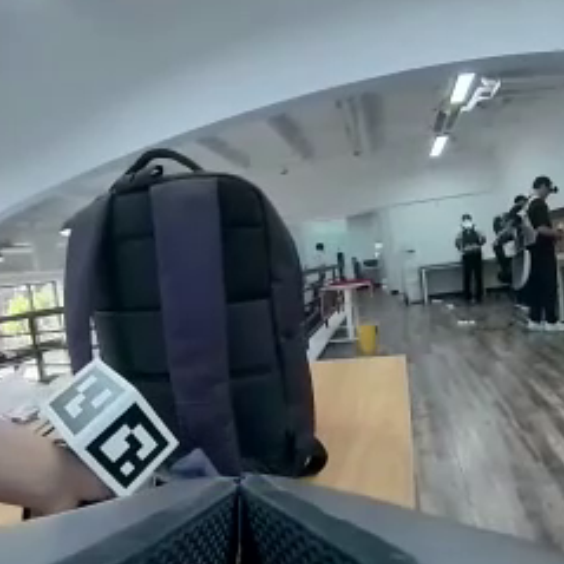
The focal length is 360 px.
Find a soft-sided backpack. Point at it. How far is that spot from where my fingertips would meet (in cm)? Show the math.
Where the fingertips would meet: at (219, 468), depth ≈ 10.7 cm
Soft-sided backpack: at (182, 267), depth ≈ 39.6 cm
Forward = object depth - fingertip depth = 39.6 - 10.7 = 28.9 cm
Right of the fingertips ≈ -5.9 cm
Down from the fingertips ≈ -8.9 cm
Total distance = √(forward² + right² + down²) = √(28.9² + (-5.9)² + (-8.9)²) = 30.8 cm
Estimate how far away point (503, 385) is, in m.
2.227
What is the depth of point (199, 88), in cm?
246.5
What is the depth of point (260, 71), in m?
2.270
